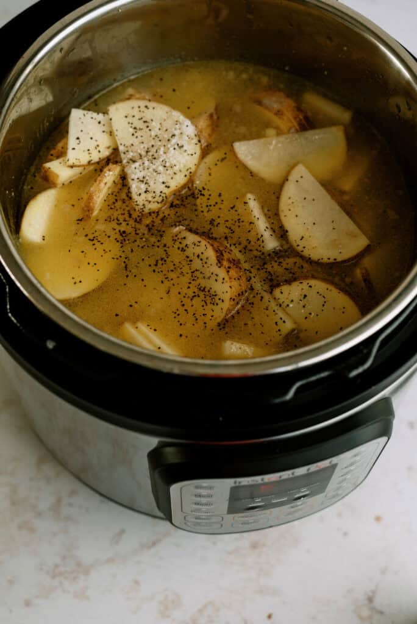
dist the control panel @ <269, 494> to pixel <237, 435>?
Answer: 2.8 inches.
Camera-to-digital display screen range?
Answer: 26.2 inches.
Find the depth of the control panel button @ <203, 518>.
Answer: 27.6 inches.
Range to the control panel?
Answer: 26.3 inches.
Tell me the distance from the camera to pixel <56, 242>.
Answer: 29.9 inches.
